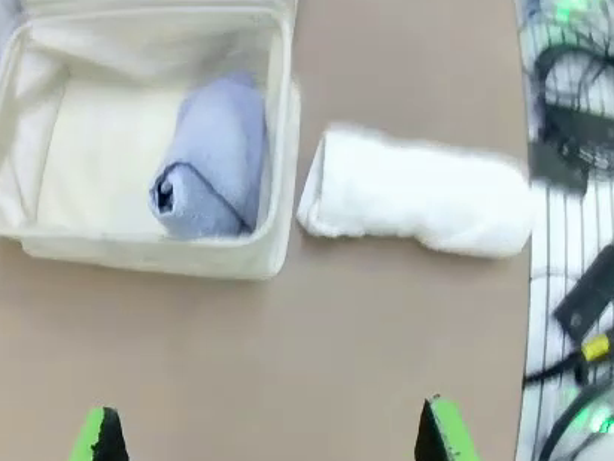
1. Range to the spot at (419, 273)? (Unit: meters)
0.541 m.
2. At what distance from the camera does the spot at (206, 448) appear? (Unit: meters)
0.488 m.
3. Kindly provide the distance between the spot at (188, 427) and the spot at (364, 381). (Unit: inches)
7.0 in.
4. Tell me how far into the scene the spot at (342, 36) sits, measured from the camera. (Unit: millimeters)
598 mm.
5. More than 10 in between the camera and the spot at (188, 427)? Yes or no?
Yes.
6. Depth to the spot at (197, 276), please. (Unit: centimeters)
52.8 cm.
